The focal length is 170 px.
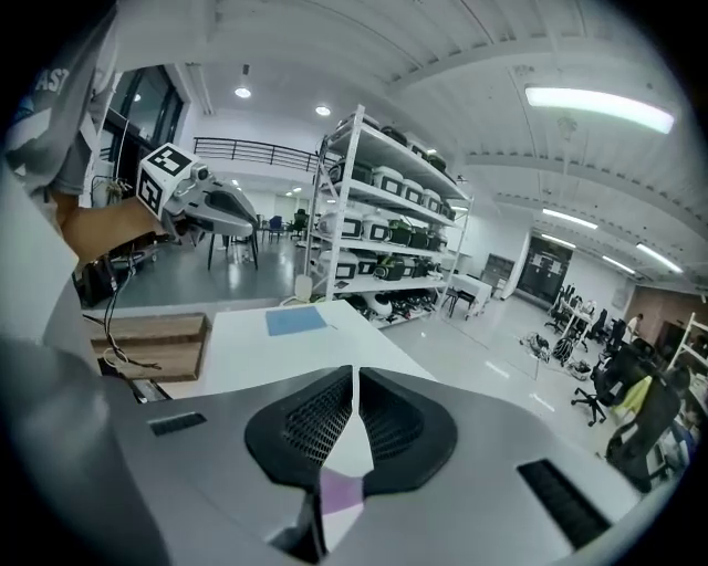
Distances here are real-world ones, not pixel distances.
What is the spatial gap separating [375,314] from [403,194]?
4.192 feet

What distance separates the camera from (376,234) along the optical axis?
1.458 meters

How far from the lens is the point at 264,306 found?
64.95 inches

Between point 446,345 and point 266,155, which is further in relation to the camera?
point 266,155

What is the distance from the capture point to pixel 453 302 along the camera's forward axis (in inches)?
111.58

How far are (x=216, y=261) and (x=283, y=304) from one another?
2038 mm

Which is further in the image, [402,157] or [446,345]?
[446,345]

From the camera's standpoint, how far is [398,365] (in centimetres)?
50.0

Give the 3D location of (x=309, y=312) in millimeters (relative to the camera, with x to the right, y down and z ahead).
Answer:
(-195, 115, 695)

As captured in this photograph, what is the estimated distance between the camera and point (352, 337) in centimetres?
60.0

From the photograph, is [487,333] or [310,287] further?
[487,333]

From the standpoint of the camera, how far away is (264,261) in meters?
2.778

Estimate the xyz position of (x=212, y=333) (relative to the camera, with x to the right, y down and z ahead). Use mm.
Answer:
(-483, 163, 456)

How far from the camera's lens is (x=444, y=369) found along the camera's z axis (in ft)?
5.050

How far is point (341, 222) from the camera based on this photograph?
109.5cm

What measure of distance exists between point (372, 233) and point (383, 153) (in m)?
0.721

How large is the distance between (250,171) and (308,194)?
2.339 m
